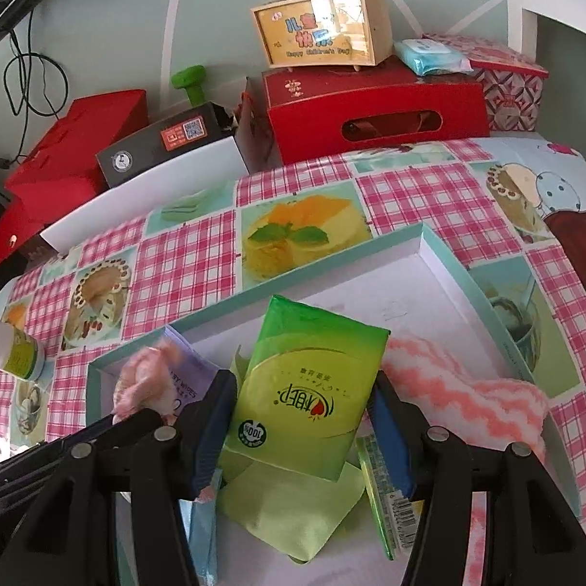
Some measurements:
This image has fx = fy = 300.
the green tissue pack at pixel (307, 388) real width (centimetres) = 4.3
the green cloth at pixel (292, 509) depth estimate (centimetres) = 13.4
3D distance between the green tissue pack at pixel (307, 388) and the pink-and-white fluffy cloth at pixel (461, 402) (centimetres) = 6.0
